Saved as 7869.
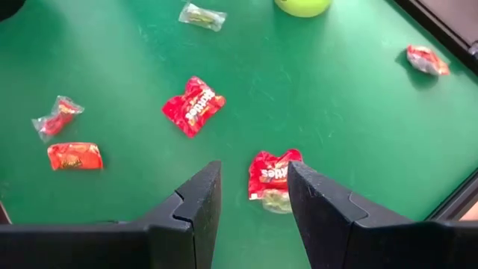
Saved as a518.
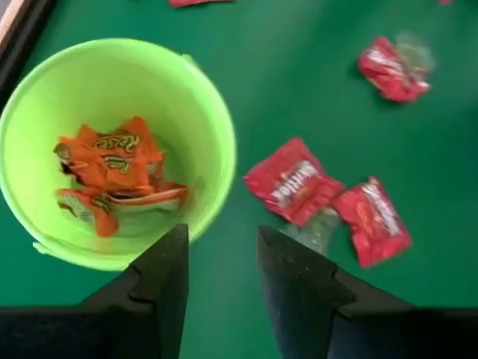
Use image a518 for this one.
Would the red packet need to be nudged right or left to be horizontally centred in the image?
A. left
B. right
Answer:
A.
